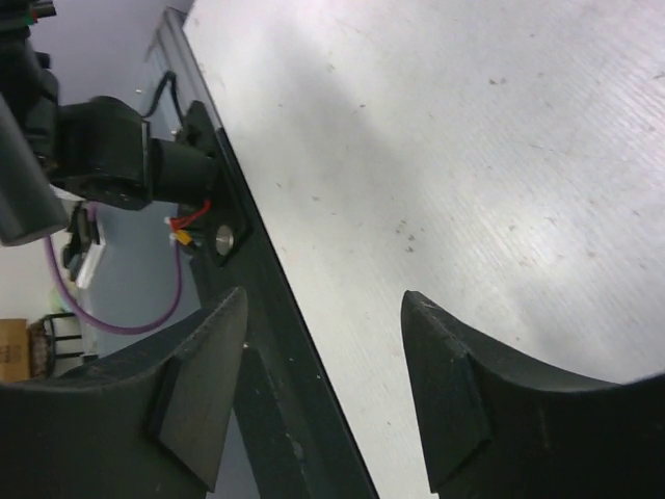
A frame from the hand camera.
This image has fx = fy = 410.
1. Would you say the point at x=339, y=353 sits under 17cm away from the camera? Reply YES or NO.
NO
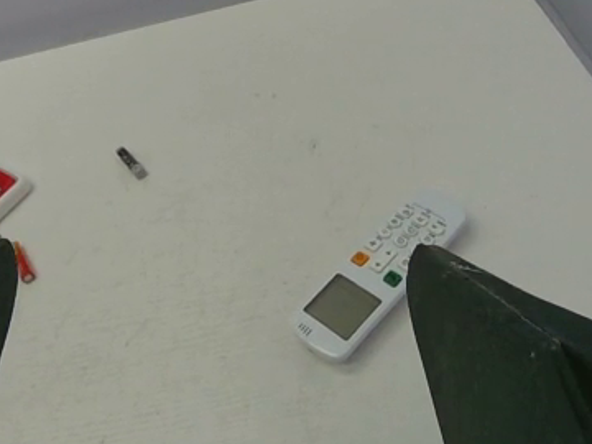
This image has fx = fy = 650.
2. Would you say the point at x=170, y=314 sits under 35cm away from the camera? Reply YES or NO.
NO
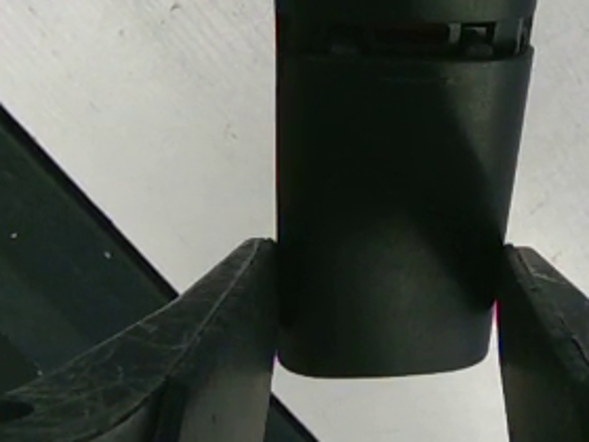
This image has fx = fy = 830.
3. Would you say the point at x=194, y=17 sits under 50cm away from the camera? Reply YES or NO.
YES
